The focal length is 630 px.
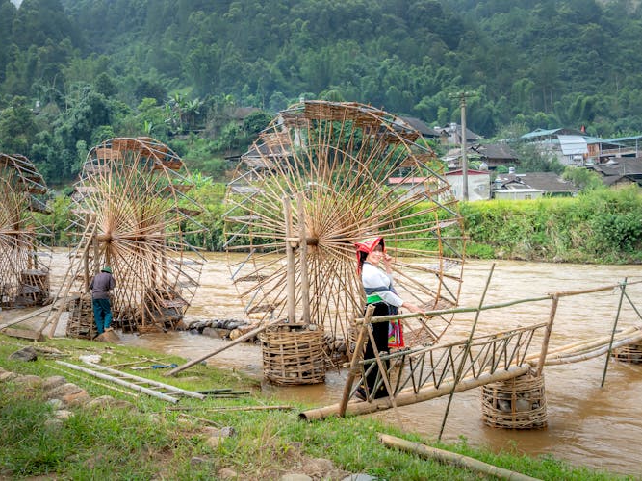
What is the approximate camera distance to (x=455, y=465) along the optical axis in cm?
472

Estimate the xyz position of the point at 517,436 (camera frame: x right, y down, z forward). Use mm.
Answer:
(2105, 2100, 6812)

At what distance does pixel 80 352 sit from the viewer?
9187 mm

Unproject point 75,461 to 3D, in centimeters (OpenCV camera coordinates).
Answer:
(-175, 157, 450)

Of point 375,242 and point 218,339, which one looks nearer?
point 375,242

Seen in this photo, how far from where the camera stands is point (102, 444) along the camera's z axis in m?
4.71

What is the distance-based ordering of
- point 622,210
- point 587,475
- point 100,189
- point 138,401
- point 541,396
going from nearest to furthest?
1. point 587,475
2. point 138,401
3. point 541,396
4. point 100,189
5. point 622,210

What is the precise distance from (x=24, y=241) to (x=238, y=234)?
9137 millimetres

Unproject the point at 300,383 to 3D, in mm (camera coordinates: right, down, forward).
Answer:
(-278, 1961, 8694)

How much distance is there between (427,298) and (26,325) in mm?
10325

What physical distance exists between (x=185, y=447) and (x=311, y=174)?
19.5ft

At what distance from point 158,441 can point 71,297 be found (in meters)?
7.54

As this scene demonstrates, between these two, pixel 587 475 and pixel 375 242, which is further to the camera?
pixel 375 242

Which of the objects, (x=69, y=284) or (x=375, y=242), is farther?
(x=69, y=284)

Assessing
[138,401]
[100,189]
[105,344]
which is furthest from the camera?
[100,189]

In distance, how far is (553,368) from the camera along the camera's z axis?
10.1 m

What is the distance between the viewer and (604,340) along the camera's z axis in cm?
916

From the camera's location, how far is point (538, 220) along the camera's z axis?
27.0 meters

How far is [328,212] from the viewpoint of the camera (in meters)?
9.42

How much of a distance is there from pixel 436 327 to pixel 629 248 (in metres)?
14.7

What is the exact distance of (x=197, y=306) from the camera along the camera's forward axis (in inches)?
663

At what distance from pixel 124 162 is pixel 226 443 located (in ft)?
33.3

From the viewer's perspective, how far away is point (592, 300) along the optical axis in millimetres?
16800
